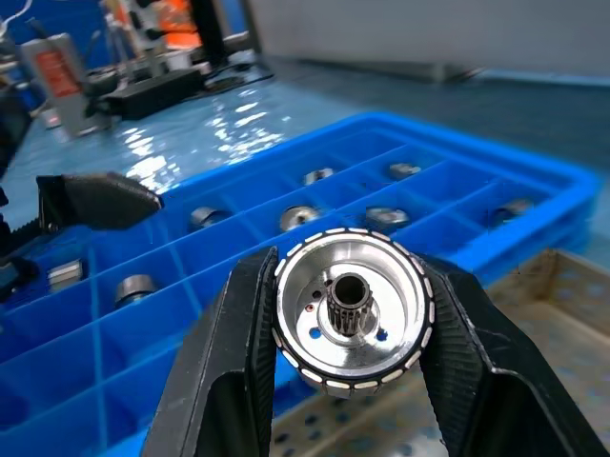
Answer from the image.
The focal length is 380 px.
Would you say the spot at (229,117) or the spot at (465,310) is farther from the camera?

spot at (229,117)

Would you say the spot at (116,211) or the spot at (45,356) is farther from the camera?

spot at (45,356)

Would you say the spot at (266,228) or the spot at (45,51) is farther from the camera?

spot at (45,51)

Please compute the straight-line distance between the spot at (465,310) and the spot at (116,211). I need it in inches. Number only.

5.9

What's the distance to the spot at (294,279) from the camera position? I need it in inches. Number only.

3.4

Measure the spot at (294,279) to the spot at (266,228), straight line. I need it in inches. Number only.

8.2

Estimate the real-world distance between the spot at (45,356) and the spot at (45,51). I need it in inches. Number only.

28.7

